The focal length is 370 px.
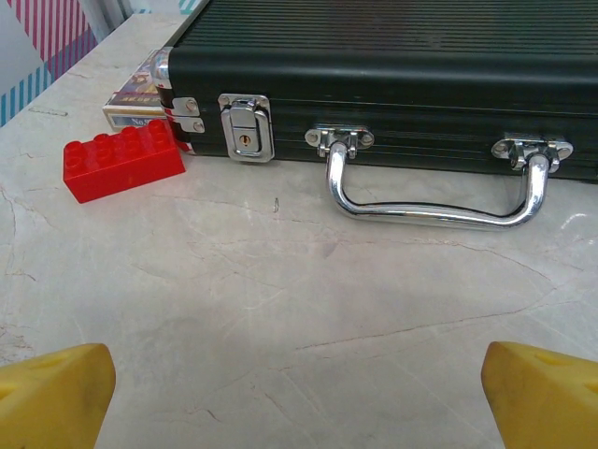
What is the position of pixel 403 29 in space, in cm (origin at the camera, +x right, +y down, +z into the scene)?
(5.7, -10.2, 18.9)

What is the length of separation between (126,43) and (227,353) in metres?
0.335

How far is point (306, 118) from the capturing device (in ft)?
0.619

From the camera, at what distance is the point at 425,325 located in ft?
0.508

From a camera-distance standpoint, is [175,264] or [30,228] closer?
[175,264]

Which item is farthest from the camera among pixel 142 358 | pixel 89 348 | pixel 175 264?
pixel 175 264

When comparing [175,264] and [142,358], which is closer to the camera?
[142,358]

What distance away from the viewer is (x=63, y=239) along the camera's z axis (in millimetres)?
196

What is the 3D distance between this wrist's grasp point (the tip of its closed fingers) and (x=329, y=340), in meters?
0.063

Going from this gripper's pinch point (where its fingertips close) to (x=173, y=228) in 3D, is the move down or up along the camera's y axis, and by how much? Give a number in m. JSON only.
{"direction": "up", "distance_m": 0.034}

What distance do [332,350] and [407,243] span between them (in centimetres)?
6.7

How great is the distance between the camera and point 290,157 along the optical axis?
21.2 cm

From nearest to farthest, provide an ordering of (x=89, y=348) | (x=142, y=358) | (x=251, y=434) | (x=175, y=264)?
(x=89, y=348)
(x=251, y=434)
(x=142, y=358)
(x=175, y=264)

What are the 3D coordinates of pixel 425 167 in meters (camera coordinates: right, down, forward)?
(0.074, -0.032, 0.205)

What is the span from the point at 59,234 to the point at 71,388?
14.7cm

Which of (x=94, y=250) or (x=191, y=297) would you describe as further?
(x=94, y=250)

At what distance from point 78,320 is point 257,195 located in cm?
10.7

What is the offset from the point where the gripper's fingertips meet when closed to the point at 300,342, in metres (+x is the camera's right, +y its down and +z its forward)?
(0.002, 0.014, 0.060)

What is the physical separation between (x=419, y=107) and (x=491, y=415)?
0.438 ft

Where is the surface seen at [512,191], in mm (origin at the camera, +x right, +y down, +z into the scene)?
(121, -19, 201)

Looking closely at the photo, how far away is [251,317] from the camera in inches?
6.35

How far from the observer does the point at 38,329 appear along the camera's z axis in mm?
163

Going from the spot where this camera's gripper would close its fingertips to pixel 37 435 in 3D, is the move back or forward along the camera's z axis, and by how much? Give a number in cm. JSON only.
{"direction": "back", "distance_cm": 2.4}

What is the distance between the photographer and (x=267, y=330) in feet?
0.515

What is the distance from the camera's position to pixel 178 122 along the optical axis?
0.206 m

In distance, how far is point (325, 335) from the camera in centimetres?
15.4

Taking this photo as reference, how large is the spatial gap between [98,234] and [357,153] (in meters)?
0.147
